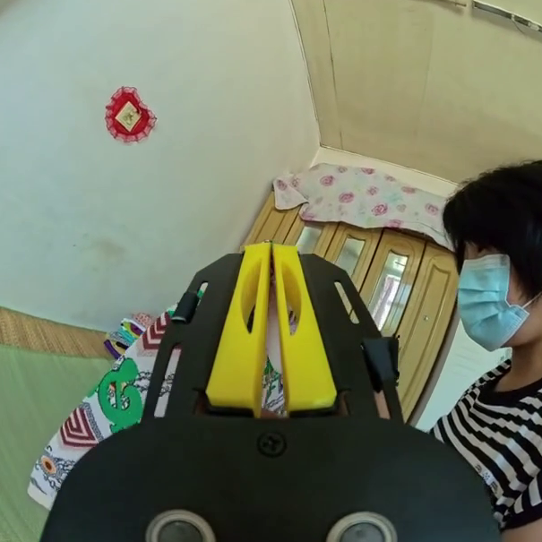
### What's the camera depth reading for the point at <49, 190>? Round it.
1.1 metres

### What's the camera depth reading for the point at <281, 223>? Round it.
3.0 metres

### What's the camera depth reading for the point at <49, 236>? Round it.
1.2 metres

### What's the camera depth reading for the point at <373, 218>? Round it.
2.7 metres

### What's the camera depth reading for the point at <359, 212>? Round it.
2.8 metres

### What's the camera depth reading for the point at <314, 236>? Round it.
3.0 metres

### What's the distance between the point at <314, 236> and the point at <49, 236>? Round it.
2.6 metres

